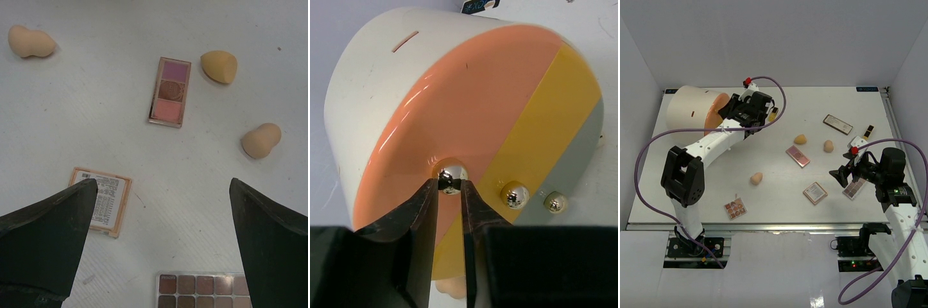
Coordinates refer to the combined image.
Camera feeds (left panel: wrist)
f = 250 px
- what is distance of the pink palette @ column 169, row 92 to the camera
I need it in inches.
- 13.9 inches.
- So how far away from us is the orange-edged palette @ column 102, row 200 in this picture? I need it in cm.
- Somewhere near 29.7 centimeters.
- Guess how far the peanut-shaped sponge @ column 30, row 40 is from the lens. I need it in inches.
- Roughly 13.7 inches from the viewpoint.
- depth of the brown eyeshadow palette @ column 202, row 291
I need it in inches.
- 10.7 inches from the camera.
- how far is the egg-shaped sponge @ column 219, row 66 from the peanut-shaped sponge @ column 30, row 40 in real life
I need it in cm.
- Estimated: 25.5 centimeters.
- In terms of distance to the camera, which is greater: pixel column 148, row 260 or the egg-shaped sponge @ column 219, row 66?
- The egg-shaped sponge @ column 219, row 66 is the more distant one.
